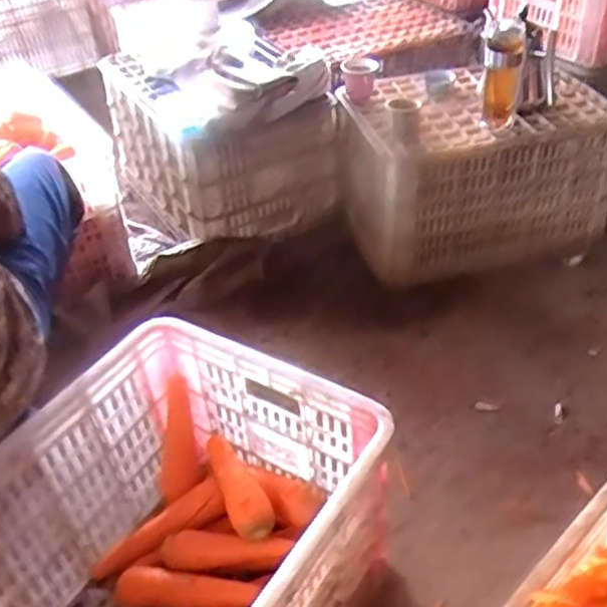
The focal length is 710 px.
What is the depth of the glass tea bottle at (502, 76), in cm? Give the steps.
Opposite edges: (504, 18), (500, 129)
Actual size ~ 20.4 cm
Size in pixels = sqrt((504 - 500)**2 + (129 - 18)**2) = 111 px
Depth = focal length * actual size / size in pixels = 710 * 20.4 / 111 = 130.5 cm
